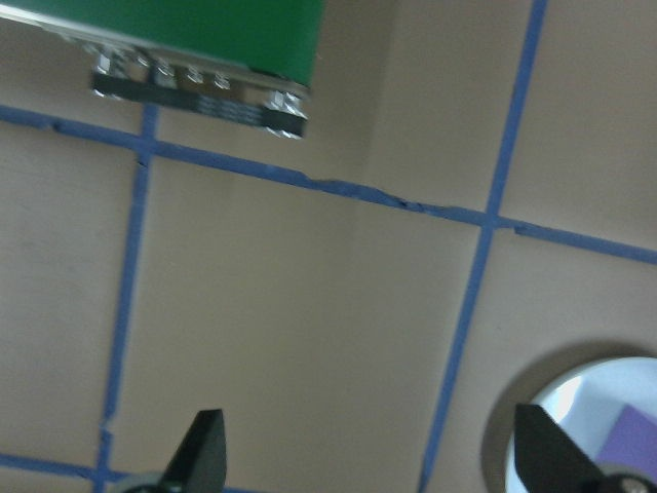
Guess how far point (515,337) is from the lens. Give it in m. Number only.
0.364

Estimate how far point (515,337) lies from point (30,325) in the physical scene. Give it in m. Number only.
0.352

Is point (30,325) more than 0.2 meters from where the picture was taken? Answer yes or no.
yes

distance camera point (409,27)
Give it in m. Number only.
0.318

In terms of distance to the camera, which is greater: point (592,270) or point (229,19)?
point (592,270)

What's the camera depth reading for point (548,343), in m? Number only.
0.367

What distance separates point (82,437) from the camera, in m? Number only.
0.345

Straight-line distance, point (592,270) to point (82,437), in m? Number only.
0.399

